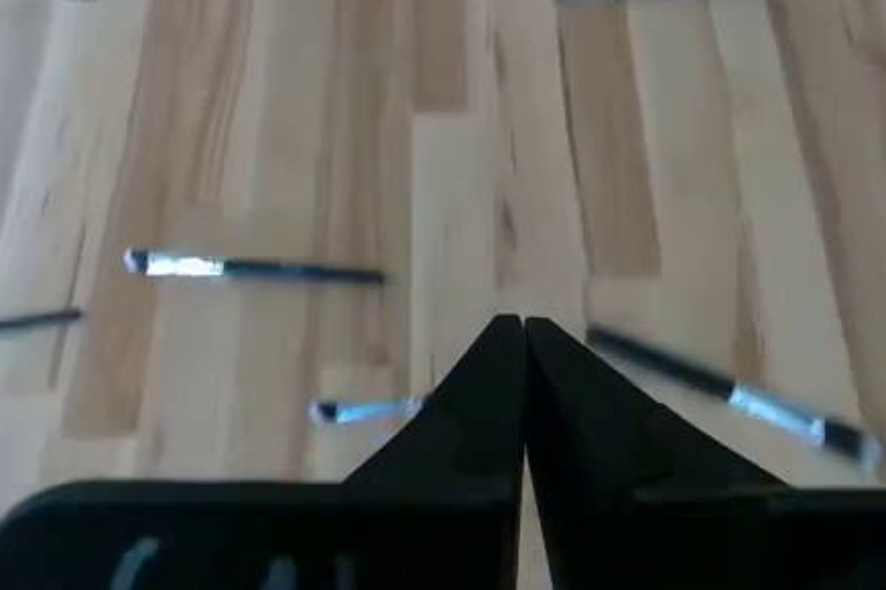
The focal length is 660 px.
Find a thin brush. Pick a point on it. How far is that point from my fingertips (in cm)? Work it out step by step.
Where the fingertips would meet: pixel (533, 354), depth ~ 11.0 cm
Thin brush: pixel (836, 436), depth ~ 31.1 cm
Forward = object depth - fingertip depth = 31.1 - 11.0 = 20.1 cm
Right of the fingertips ~ 16.3 cm
Down from the fingertips ~ 7.5 cm
Straight-line distance = sqrt(forward**2 + right**2 + down**2) = sqrt(20.1**2 + 16.3**2 + 7.5**2) = 26.9 cm
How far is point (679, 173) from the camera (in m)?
0.37
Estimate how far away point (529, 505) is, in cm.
30.5
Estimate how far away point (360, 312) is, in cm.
33.9
